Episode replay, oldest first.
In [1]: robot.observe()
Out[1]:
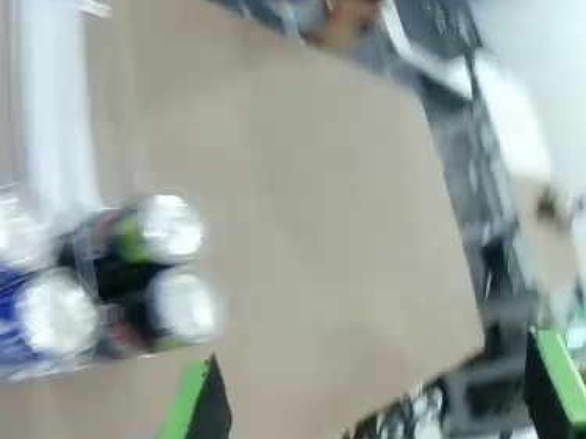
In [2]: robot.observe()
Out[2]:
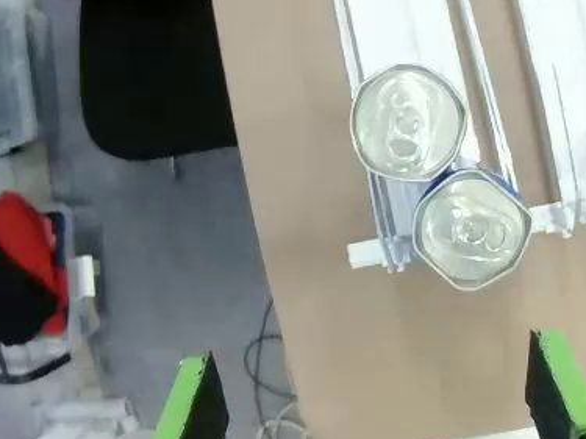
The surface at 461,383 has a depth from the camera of 393 mm.
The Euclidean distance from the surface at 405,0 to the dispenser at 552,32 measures 103 mm.
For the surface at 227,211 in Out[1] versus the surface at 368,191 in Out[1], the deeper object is the surface at 368,191 in Out[1].
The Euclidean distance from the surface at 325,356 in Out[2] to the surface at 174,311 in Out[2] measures 1105 mm.
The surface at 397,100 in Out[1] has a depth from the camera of 1168 mm.
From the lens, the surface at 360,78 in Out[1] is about 1050 mm away.
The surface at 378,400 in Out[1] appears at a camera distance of 800 mm.
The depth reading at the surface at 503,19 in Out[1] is 4341 mm.
